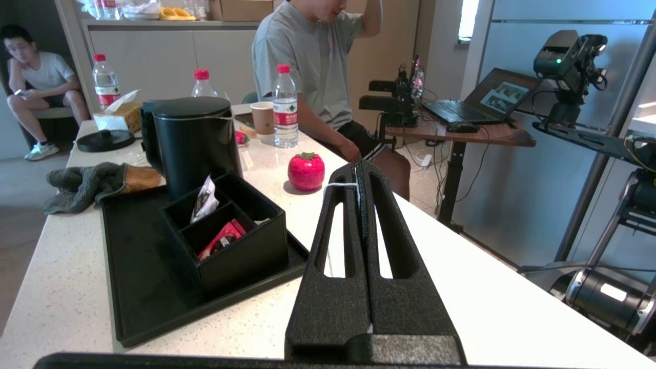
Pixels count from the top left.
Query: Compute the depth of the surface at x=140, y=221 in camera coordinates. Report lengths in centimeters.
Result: Approx. 56.9 centimeters.
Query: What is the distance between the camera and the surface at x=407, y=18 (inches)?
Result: Approx. 113.4 inches.
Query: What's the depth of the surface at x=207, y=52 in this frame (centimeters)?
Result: Approx. 204.3 centimeters.
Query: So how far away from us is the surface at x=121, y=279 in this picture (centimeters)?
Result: Approx. 44.0 centimeters.
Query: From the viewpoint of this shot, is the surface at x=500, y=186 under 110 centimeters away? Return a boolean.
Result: False
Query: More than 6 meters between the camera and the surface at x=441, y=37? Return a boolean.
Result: False
